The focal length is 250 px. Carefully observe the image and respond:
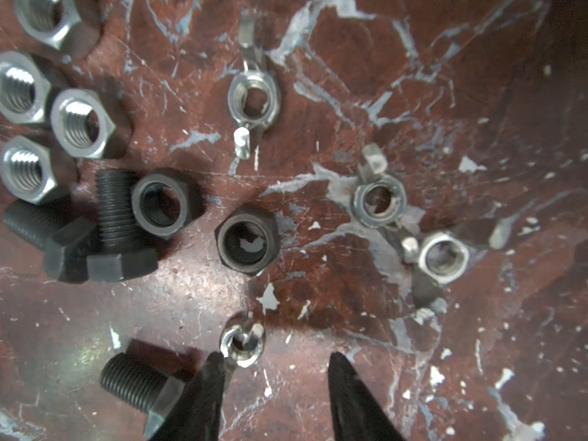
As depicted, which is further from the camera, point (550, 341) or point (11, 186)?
point (550, 341)

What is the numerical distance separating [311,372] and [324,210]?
0.241 feet

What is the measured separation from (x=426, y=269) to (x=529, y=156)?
53 millimetres

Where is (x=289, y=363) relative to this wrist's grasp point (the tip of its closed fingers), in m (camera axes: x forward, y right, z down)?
(0.026, 0.007, 0.013)

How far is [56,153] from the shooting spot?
94 millimetres

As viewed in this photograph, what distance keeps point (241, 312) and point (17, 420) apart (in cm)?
15.8

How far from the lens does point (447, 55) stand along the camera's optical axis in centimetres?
9.3

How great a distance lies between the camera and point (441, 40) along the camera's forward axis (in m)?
0.09

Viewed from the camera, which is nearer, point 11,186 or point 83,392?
point 11,186

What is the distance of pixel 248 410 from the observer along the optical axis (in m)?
0.12

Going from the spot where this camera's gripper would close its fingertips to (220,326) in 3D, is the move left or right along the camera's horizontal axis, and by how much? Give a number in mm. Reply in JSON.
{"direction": "left", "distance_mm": 26}

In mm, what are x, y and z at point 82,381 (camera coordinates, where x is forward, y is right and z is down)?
(126, -115, 82)

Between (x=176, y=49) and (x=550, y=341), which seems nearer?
(x=176, y=49)

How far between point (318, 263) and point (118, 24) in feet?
0.40

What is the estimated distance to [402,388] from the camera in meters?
0.12

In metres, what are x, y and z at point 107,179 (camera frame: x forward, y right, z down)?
(0.089, -0.071, -0.014)

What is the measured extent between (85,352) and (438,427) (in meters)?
0.18

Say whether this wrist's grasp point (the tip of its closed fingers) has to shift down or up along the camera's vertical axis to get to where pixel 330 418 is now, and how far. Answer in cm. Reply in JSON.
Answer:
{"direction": "down", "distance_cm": 4.1}

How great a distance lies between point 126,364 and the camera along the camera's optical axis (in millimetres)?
111

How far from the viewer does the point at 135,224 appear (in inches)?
3.71

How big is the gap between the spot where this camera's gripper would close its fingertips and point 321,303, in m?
0.03

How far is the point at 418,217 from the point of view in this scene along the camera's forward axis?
105 mm

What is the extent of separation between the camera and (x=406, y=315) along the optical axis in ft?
0.37

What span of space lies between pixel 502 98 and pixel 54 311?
0.21 meters

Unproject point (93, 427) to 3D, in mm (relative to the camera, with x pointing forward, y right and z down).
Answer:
(132, -114, 111)
